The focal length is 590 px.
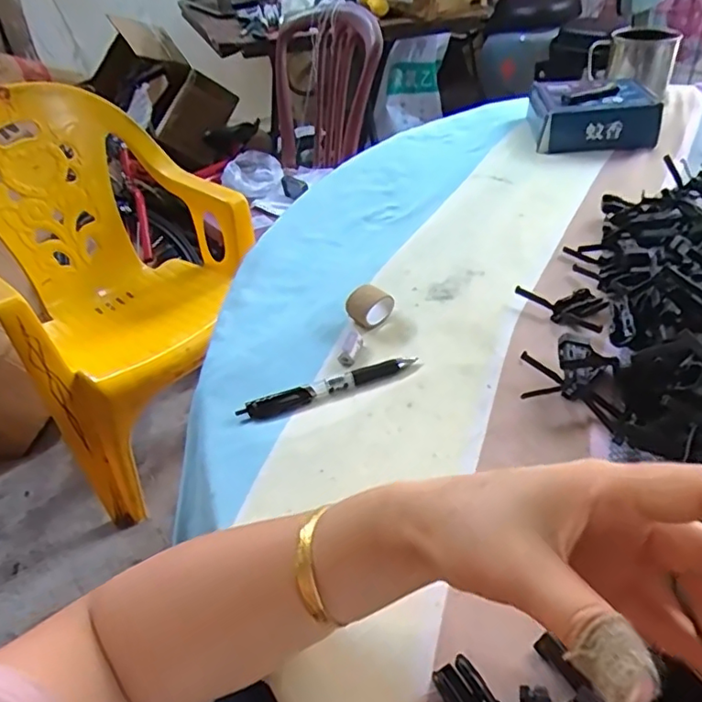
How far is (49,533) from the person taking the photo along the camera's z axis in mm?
1493

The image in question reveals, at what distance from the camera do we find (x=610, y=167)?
0.728 m

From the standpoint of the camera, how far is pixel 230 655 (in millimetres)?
285

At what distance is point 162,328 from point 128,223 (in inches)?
29.61

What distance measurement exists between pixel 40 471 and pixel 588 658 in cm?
168.3

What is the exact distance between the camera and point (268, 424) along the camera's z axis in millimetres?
445

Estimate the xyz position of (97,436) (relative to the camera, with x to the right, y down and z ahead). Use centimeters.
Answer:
(-55.4, 18.7, 128.3)

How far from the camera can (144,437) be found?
1.611 meters

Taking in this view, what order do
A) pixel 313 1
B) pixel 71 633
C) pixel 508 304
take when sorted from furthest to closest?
pixel 313 1, pixel 508 304, pixel 71 633

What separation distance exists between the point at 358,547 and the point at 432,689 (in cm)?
9.7

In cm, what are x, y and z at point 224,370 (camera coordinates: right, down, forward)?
(-10.6, 1.7, 49.2)

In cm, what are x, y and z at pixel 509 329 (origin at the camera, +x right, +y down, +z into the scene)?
(13.6, -1.9, 50.6)

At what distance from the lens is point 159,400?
164.2 cm

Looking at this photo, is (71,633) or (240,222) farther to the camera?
(240,222)

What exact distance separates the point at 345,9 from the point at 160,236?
1050 millimetres

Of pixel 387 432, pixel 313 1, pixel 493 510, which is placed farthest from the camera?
pixel 313 1

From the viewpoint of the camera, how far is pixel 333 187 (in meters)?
0.757

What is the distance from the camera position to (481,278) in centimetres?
56.6

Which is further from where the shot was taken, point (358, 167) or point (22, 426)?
point (22, 426)

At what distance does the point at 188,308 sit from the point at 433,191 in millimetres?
945

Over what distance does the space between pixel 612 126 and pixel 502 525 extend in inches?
27.71

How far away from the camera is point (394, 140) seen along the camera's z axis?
0.856 metres

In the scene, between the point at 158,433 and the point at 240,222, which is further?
the point at 158,433
